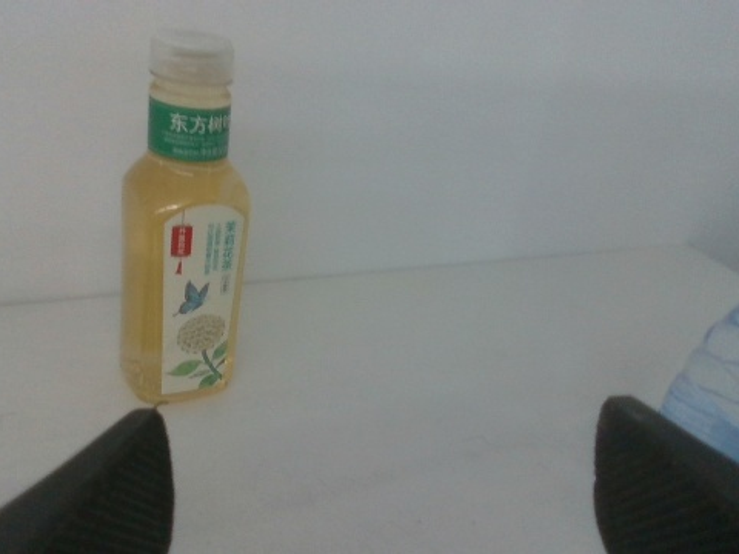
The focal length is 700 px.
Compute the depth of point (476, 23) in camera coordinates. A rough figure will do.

54 centimetres, roughly.

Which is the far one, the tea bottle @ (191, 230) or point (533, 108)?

Point (533, 108) is the farther one.

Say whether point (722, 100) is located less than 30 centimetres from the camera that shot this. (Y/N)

N

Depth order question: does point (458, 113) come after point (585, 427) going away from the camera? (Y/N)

Y

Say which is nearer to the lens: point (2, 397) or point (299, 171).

Point (2, 397) sits closer.

